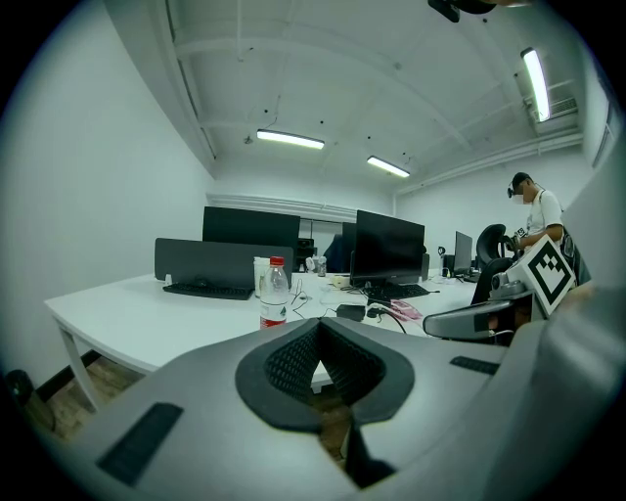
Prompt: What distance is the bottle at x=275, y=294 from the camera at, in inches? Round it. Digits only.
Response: 12

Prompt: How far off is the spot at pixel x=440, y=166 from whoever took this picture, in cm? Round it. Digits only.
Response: 284

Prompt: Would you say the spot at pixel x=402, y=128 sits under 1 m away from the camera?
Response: nope

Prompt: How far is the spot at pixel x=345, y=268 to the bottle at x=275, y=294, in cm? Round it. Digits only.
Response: 83

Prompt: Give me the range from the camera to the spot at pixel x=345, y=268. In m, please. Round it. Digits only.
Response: 1.08

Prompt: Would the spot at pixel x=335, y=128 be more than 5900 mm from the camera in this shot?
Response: nope

